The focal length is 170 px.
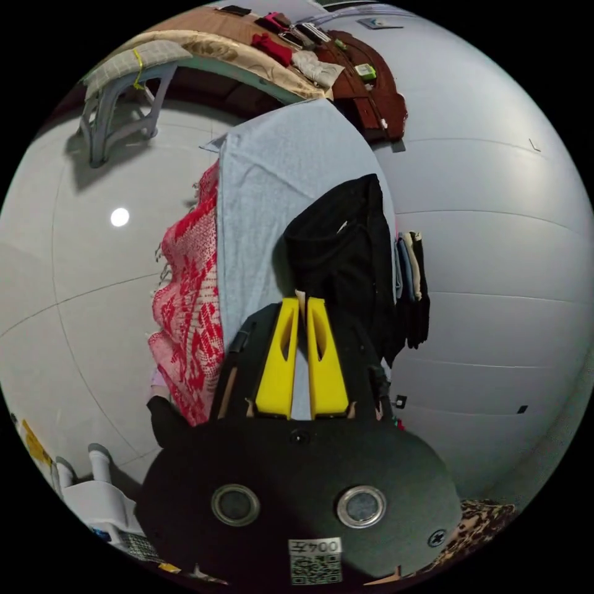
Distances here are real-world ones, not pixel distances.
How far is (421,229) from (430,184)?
0.353 metres

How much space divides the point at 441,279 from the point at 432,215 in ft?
1.567

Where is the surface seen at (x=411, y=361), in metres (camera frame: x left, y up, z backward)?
(-1.024, -0.536, -1.358)

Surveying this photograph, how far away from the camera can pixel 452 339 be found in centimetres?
107.0

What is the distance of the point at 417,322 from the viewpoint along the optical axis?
889mm

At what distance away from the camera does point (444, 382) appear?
3.828 ft

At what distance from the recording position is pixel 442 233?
0.940 meters

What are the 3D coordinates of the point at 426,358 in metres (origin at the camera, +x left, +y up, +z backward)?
(-1.117, -0.488, -1.256)

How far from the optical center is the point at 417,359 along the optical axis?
1314mm

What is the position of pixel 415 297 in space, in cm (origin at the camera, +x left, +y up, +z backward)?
(-65.4, 3.5, -86.4)

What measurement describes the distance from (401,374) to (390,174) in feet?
5.804

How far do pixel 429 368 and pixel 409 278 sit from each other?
3.283 ft

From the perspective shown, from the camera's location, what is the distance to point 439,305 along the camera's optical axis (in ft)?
3.609

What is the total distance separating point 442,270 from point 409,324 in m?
0.540

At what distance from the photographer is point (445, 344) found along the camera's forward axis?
111.6cm

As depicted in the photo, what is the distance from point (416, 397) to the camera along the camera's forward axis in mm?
1392

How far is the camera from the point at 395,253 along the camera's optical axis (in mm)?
834
